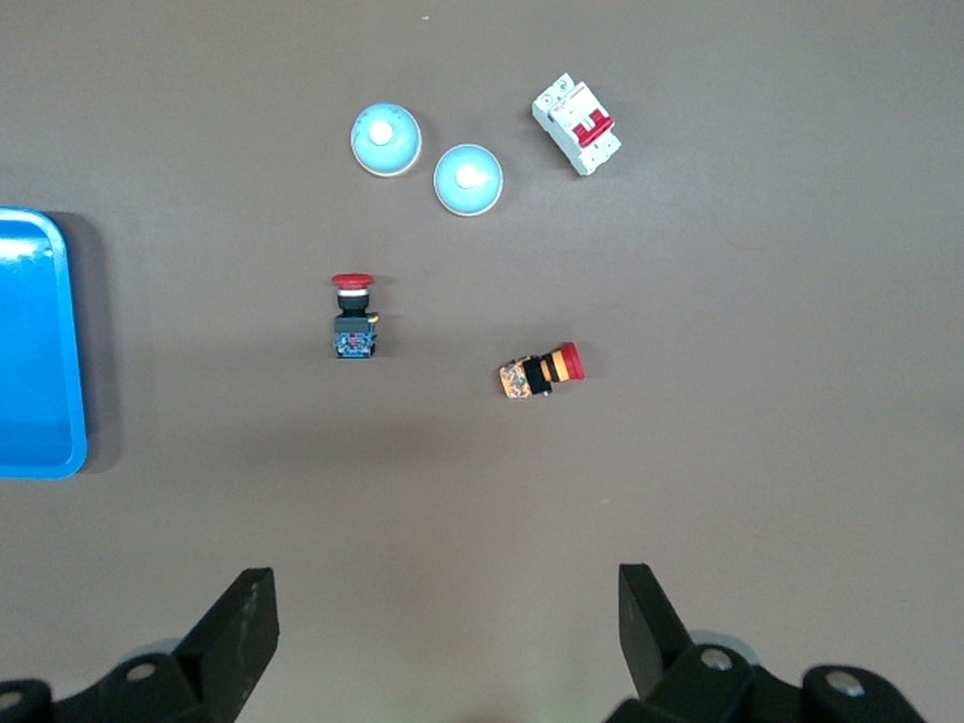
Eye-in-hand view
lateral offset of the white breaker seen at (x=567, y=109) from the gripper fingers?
From here, 0.080 meters to the right.

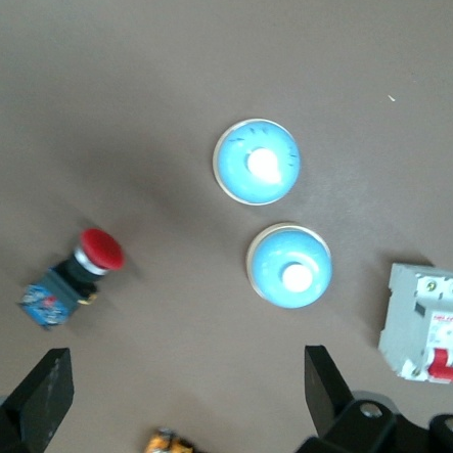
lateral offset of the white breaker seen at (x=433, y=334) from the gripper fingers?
From here, 0.152 meters to the right.

